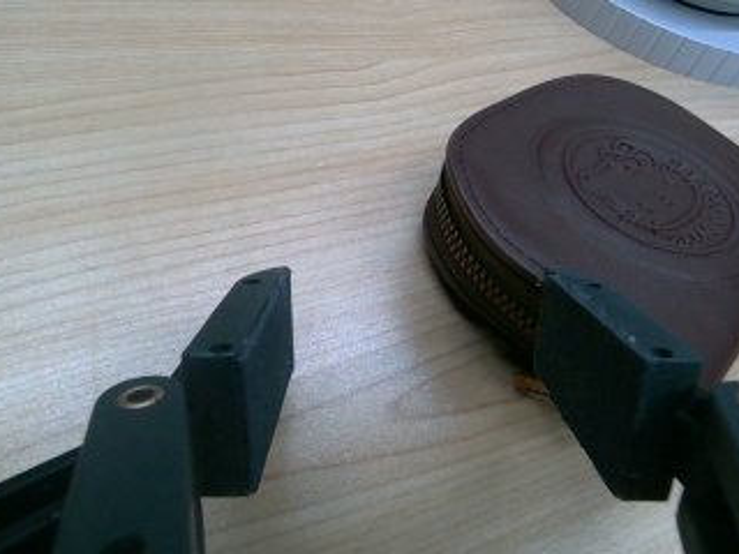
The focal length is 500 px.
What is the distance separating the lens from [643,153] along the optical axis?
14.5cm

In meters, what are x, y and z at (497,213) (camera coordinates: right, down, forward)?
(0.030, -0.015, 0.117)

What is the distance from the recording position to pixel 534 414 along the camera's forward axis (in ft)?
0.409

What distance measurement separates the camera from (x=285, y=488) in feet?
0.346

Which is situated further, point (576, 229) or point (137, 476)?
point (576, 229)

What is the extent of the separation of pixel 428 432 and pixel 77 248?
0.100 metres

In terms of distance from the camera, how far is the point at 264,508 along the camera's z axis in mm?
103

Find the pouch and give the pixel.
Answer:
(626, 208)

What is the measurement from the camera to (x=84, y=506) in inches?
1.88

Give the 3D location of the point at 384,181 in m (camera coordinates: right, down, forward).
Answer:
(0.005, -0.031, 0.161)

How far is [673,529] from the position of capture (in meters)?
0.115

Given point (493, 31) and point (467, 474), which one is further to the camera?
point (493, 31)

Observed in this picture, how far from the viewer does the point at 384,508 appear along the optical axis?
0.107 metres

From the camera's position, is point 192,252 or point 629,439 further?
point 192,252

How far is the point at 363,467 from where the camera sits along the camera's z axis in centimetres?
11.1

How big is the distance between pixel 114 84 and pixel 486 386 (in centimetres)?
15.0

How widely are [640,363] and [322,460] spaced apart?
6.9cm

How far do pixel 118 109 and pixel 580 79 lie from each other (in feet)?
0.487
